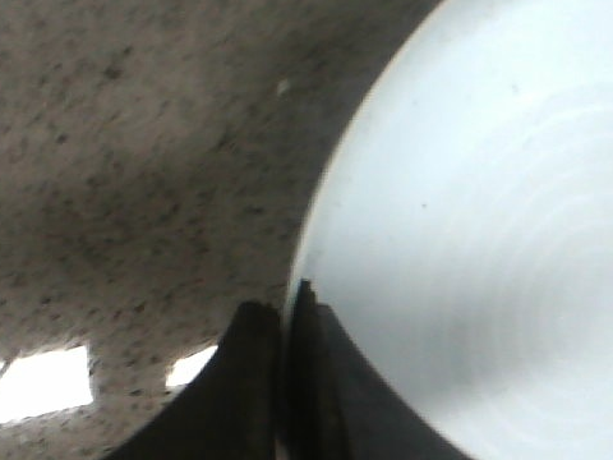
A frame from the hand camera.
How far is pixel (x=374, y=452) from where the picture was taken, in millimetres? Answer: about 73 millimetres
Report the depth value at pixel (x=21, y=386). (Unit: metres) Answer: about 0.187 metres
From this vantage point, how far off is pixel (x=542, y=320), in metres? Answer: about 0.167 metres
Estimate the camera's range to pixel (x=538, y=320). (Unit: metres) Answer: about 0.167 metres
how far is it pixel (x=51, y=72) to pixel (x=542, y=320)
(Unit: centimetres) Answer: about 15.5 centimetres
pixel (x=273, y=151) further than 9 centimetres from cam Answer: yes
